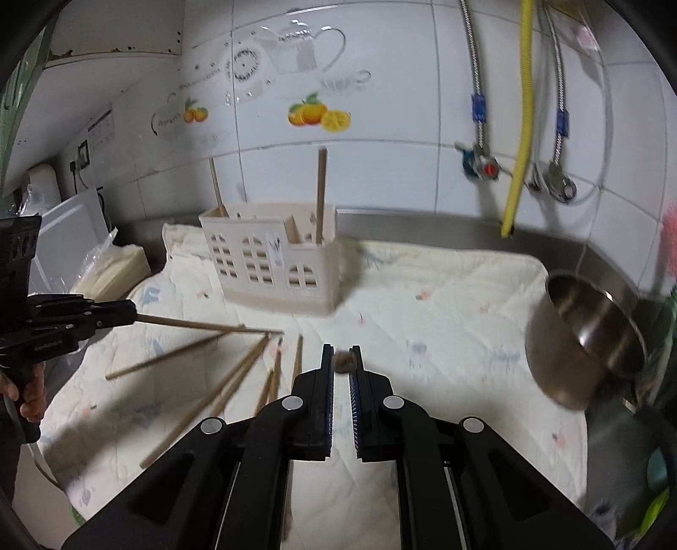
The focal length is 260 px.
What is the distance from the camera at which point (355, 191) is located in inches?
15.45

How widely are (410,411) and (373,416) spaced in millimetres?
12

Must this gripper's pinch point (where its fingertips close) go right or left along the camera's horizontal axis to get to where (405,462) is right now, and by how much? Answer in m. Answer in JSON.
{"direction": "right", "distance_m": 0.017}

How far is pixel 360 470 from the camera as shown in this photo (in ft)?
0.598

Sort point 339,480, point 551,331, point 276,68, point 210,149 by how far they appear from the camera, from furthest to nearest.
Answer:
point 210,149 → point 276,68 → point 551,331 → point 339,480

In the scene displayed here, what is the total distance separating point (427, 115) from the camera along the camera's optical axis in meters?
0.299

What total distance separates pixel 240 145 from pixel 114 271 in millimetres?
393

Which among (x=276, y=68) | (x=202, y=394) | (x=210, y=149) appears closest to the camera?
(x=202, y=394)

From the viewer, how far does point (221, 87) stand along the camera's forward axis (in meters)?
0.320

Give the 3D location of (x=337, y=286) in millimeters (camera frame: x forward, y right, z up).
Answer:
(379, 0, 1)

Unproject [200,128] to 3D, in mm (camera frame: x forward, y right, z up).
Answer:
(369, -257, 297)

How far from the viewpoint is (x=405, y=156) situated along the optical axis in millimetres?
344

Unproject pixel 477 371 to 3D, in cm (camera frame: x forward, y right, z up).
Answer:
(25.9, 16.1, -9.7)

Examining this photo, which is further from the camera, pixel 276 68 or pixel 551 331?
pixel 276 68

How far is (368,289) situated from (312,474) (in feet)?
0.919

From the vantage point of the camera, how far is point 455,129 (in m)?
0.300

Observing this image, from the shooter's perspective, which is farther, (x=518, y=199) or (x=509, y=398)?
(x=518, y=199)

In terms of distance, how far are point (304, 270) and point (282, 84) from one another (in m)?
0.300

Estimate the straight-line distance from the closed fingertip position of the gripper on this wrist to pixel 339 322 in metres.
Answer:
0.219

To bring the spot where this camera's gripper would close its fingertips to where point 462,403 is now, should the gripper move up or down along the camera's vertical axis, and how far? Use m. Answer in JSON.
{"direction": "down", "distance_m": 0.083}

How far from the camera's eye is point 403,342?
31.0 cm

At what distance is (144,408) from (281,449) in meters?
0.287

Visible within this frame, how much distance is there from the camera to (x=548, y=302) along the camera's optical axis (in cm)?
21.1

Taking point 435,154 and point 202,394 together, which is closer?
point 202,394

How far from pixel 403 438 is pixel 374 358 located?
23.2cm

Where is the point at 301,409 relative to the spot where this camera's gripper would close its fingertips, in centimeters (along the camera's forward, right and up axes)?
(-5.4, -1.3, -0.2)

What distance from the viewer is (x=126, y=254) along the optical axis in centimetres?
46.4
